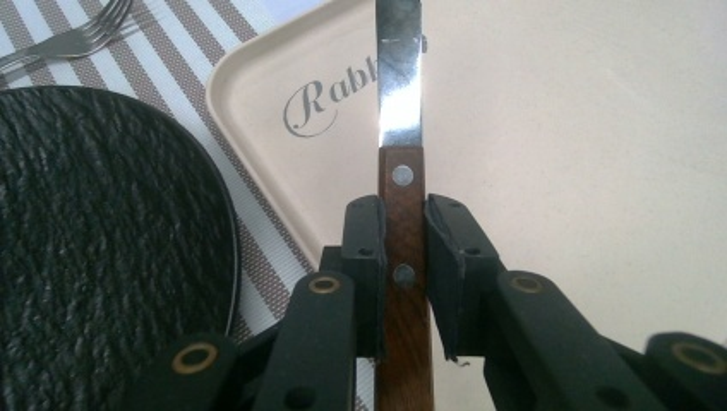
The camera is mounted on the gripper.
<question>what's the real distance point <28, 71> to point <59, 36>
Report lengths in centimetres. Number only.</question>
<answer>2.9</answer>
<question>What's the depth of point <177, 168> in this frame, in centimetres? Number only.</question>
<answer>17.3</answer>
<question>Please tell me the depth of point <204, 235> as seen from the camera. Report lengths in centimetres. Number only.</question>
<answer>16.1</answer>
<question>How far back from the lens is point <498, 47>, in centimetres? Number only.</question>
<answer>22.1</answer>
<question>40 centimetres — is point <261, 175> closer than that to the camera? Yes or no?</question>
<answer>Yes</answer>
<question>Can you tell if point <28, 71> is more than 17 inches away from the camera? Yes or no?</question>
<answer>No</answer>
